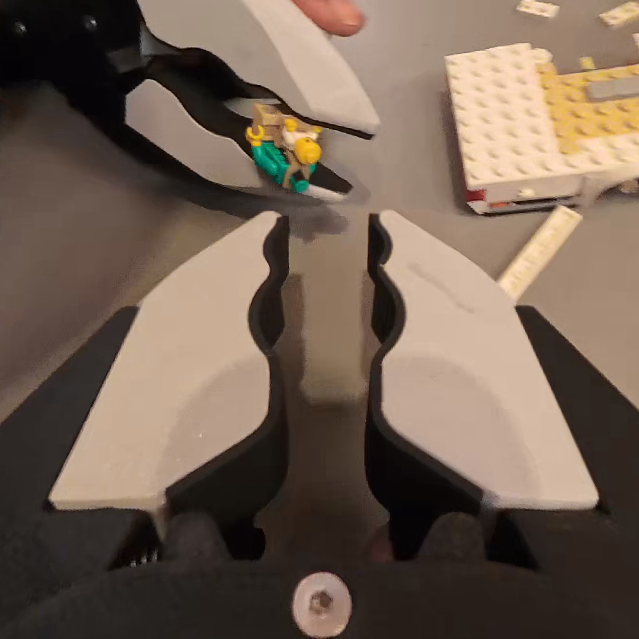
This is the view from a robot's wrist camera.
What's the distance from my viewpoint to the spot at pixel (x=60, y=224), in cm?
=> about 23.3 cm
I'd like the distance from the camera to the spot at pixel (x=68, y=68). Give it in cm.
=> about 18.5 cm
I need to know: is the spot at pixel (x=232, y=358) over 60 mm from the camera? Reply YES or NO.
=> YES
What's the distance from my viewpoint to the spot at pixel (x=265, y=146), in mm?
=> about 155 mm
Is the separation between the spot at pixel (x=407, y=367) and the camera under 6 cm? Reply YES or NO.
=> NO
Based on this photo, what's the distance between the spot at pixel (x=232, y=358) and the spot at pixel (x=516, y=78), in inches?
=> about 6.4 in
